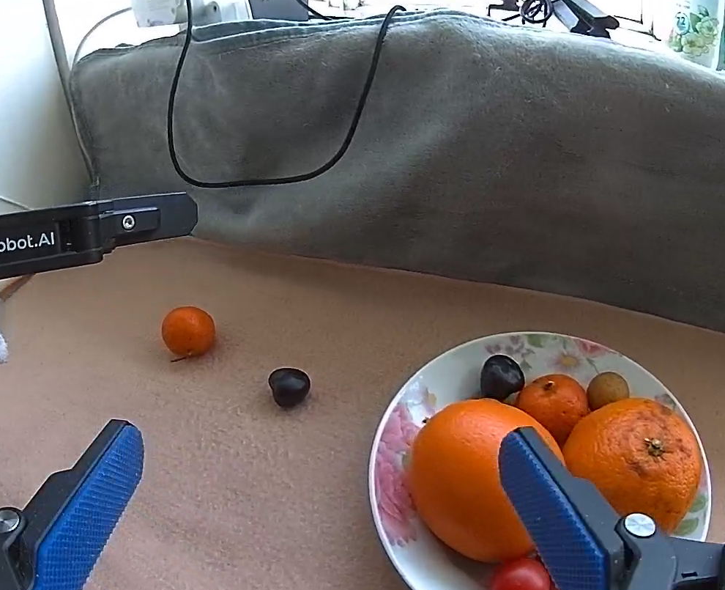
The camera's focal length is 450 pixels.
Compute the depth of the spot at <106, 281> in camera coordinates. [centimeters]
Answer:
~37.9 centimeters
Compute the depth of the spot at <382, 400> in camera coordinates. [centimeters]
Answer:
~26.5 centimeters
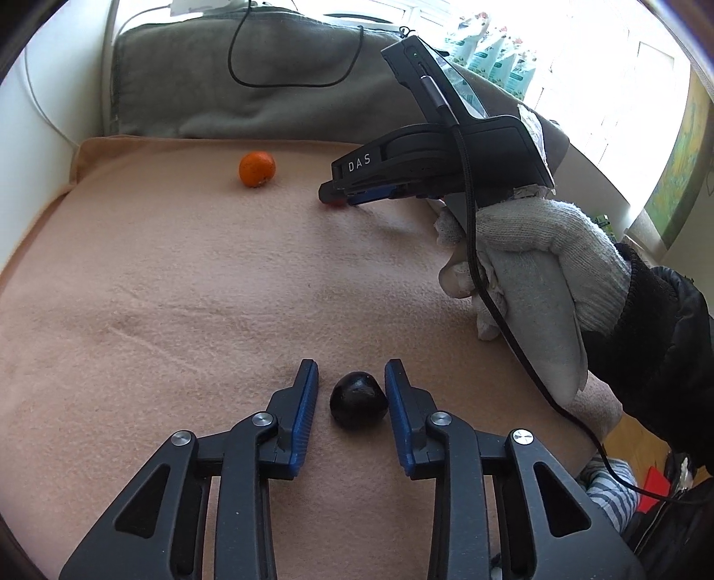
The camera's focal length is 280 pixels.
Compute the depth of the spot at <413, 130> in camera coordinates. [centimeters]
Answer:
~11.7 centimeters
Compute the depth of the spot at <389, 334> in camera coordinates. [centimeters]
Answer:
~15.5 centimeters
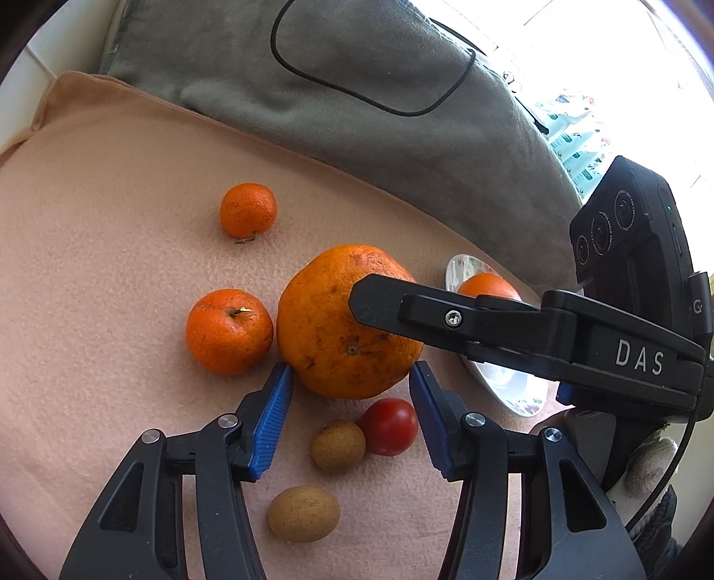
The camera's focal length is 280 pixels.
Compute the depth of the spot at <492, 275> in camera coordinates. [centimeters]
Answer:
~22.1 centimeters
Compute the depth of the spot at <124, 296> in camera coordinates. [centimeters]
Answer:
~10.3 centimeters
